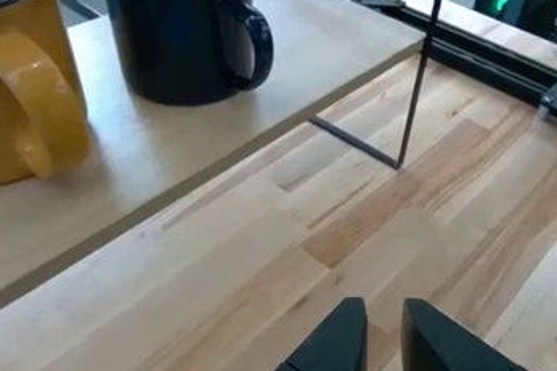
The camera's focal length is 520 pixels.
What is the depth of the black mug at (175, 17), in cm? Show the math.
Physical size ≈ 8.5 cm
Edge pixels: (113, 26), (252, 7)
Apparent size = √((252 - 113)² + (26 - 7)²) = 140 px
Depth = focal length × physical size / apparent size = 520 × 8.5 / 140 = 31.6 cm
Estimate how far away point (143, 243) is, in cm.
45.5
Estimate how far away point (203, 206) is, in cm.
49.1
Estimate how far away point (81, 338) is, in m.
0.388
